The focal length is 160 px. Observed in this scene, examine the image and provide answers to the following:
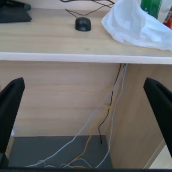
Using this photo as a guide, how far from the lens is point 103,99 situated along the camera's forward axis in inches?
41.65

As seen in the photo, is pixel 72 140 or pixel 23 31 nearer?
pixel 23 31

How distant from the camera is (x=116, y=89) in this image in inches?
38.86

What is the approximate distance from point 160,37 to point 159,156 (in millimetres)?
519

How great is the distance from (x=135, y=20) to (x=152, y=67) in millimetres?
349

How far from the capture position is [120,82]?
37.62 inches

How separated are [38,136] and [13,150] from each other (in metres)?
0.199

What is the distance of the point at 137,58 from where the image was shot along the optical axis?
36.3 cm

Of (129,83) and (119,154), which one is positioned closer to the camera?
(129,83)

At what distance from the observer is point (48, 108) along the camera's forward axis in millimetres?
1067

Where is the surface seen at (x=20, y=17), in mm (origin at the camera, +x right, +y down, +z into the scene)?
(-218, -227, 506)

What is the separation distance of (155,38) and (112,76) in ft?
1.960

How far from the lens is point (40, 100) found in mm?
1012

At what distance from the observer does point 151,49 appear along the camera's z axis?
0.402m

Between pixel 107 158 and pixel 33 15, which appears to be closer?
pixel 33 15

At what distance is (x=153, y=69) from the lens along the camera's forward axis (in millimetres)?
672

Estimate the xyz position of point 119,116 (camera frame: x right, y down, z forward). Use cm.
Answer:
(21.0, 19.5, 100.2)

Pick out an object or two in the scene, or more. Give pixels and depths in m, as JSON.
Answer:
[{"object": "bag", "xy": [145, 28], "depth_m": 0.340}]
